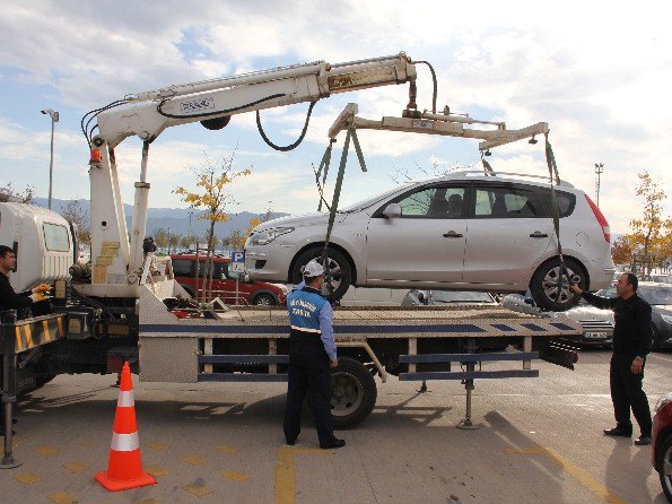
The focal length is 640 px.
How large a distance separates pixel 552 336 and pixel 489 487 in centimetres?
231

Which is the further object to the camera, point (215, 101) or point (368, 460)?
point (215, 101)

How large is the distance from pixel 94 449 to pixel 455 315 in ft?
12.8

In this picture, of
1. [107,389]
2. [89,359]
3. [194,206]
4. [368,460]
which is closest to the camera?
[368,460]

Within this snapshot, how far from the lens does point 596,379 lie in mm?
9780

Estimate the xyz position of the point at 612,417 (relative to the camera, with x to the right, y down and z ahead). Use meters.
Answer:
(3.20, 1.91, 7.45)

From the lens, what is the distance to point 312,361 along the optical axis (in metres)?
5.83

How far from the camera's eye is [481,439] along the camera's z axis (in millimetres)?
6433

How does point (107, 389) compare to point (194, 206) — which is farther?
point (194, 206)

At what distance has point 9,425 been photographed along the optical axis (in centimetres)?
525

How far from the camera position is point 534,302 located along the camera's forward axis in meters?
7.33

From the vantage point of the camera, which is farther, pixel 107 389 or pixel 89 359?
pixel 107 389

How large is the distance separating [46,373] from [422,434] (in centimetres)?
405

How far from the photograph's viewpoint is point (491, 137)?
7.83 meters

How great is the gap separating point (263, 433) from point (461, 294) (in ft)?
22.3

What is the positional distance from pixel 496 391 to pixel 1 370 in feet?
19.9

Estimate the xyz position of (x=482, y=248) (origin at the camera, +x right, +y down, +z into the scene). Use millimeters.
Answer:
(1610, -43, 7052)

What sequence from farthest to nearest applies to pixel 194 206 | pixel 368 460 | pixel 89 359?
pixel 194 206 > pixel 89 359 > pixel 368 460

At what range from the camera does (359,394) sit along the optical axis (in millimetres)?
6520

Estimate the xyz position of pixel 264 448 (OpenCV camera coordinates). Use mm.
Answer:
(-656, 1805, 5889)

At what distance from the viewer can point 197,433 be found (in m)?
6.35

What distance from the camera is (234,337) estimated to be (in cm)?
638

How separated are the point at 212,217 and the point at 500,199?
12.3 m
